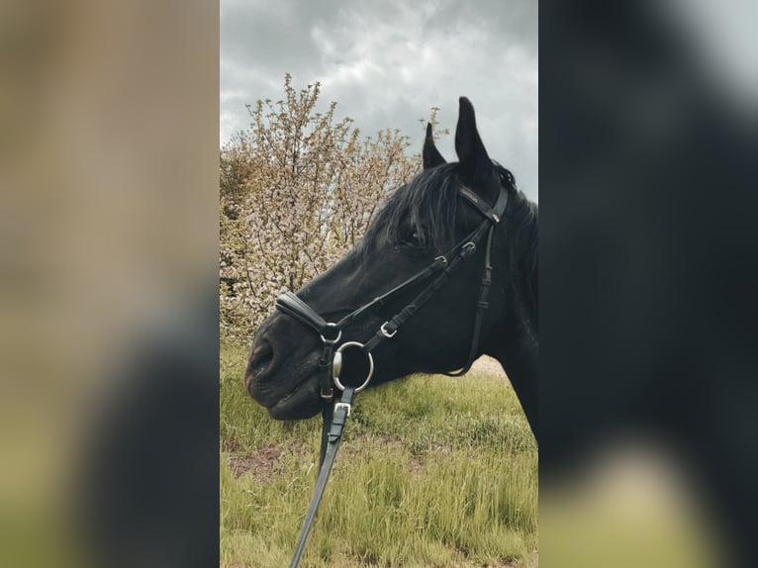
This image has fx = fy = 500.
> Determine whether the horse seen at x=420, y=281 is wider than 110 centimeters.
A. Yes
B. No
B
